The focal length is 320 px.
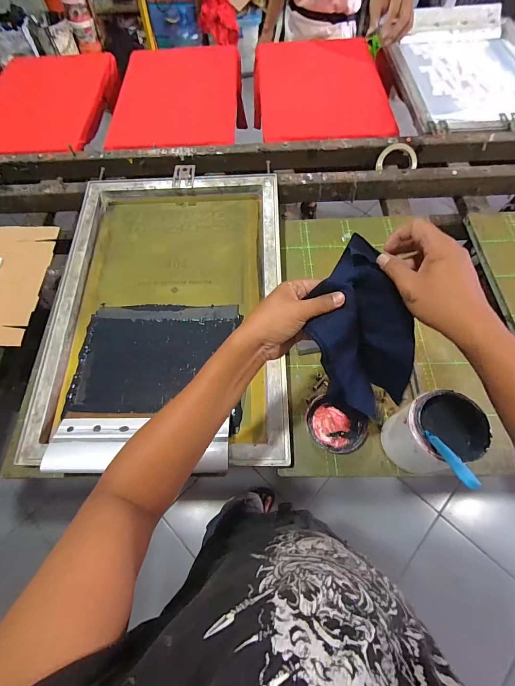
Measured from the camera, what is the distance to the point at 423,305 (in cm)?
31.7

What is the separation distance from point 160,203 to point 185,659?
814mm

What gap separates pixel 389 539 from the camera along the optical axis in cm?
131.9

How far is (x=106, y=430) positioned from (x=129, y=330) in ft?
0.674

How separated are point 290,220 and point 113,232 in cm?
42.7

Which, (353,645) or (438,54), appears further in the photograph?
(438,54)

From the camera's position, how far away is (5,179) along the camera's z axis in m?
0.885

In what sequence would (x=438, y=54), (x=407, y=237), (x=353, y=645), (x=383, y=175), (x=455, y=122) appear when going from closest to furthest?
(x=353, y=645)
(x=407, y=237)
(x=383, y=175)
(x=455, y=122)
(x=438, y=54)

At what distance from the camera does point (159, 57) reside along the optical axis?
1.093 meters

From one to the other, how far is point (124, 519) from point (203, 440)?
10.7 centimetres

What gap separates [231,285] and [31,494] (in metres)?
1.325

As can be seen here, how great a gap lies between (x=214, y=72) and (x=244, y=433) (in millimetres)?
1172

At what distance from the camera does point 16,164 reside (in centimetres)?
85.5

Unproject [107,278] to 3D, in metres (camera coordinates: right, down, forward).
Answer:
(-0.337, -0.144, 0.704)

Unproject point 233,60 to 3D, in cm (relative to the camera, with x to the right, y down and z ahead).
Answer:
(-8.8, -97.6, 111.6)

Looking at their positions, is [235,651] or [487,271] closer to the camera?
[235,651]

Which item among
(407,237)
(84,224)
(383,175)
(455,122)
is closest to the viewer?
(407,237)

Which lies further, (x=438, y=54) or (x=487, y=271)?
(x=438, y=54)

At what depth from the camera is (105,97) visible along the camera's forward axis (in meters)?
1.127

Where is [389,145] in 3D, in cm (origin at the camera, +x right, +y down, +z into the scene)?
(34.2, -51.9, 86.9)

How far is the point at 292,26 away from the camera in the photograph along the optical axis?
122.9cm

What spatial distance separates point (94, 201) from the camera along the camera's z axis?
763mm

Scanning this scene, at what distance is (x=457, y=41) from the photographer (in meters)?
1.187
